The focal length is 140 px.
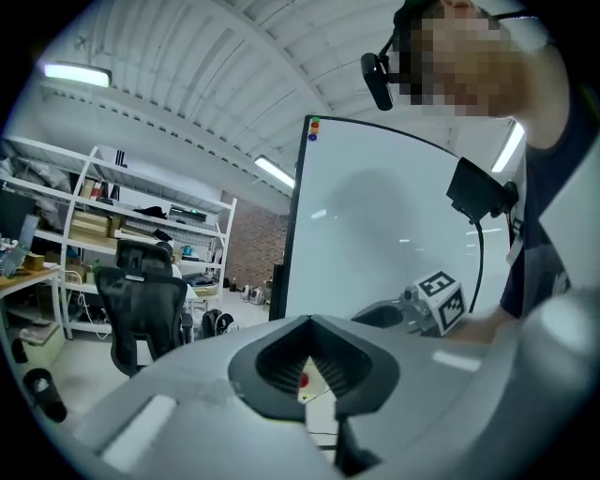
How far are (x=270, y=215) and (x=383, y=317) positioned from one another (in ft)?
12.787

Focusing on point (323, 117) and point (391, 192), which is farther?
point (323, 117)

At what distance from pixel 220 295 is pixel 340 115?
2.707 metres

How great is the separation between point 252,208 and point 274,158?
243.2cm

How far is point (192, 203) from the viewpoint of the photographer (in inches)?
67.38

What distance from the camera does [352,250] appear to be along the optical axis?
0.354m

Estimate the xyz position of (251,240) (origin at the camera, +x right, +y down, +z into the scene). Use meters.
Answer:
(-1.507, -0.063, 4.071)

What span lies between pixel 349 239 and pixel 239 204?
5105 millimetres

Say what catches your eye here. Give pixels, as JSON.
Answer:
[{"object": "holder", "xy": [314, 386]}]

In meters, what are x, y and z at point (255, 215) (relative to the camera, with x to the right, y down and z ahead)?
(-1.438, -0.844, 4.175)

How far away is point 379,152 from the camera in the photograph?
1.291ft

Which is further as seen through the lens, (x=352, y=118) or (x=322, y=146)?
(x=352, y=118)

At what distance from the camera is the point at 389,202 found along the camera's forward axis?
0.368 metres

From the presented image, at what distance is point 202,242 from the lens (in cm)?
203.6

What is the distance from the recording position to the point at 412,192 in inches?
14.51

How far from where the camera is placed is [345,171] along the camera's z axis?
38.7 cm

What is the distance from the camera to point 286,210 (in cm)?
353.5

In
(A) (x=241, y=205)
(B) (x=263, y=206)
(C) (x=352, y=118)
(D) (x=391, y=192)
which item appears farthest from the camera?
(A) (x=241, y=205)
